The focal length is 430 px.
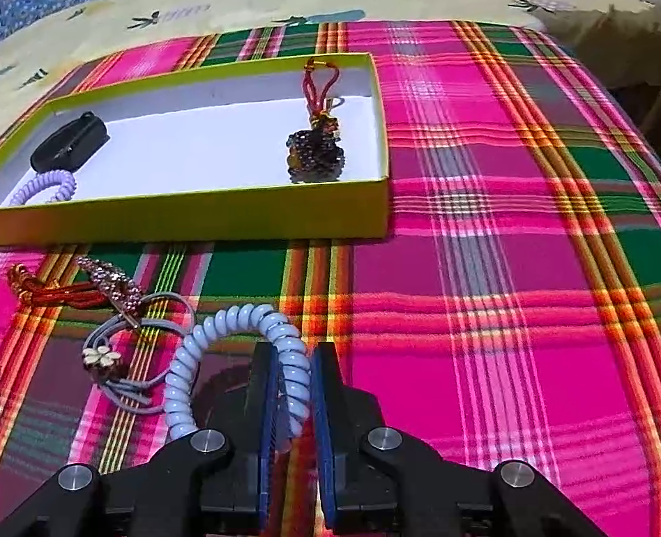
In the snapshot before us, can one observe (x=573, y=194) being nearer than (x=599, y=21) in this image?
Yes

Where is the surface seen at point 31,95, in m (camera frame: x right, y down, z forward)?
(-0.531, -0.310, 0.587)

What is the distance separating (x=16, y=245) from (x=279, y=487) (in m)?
0.215

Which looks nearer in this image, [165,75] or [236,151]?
[236,151]

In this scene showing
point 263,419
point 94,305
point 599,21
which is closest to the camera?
point 263,419

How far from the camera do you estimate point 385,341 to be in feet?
0.536

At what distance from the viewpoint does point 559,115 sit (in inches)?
10.42

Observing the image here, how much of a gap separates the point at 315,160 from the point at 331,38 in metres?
0.237

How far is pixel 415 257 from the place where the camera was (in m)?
0.190

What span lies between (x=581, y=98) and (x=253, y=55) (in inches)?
11.74

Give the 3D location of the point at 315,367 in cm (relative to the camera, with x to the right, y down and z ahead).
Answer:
(-0.4, 2.6, 11.0)

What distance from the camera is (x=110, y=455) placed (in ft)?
0.442

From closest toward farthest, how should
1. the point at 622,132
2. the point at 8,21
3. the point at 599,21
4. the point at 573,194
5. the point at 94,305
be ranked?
the point at 94,305 < the point at 573,194 < the point at 622,132 < the point at 599,21 < the point at 8,21

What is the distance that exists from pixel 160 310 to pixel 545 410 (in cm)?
16.4

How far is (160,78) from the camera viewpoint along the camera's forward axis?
11.26 inches

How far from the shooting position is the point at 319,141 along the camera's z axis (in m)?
0.215

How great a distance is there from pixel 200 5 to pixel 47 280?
925 millimetres

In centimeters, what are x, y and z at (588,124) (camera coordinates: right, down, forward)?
(18.9, -10.0, 25.6)

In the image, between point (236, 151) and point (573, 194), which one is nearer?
point (573, 194)

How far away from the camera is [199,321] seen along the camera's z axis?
17.4cm

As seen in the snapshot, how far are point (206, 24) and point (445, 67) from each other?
607 millimetres

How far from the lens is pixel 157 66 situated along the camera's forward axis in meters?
0.385

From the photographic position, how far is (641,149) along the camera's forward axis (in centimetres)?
23.6
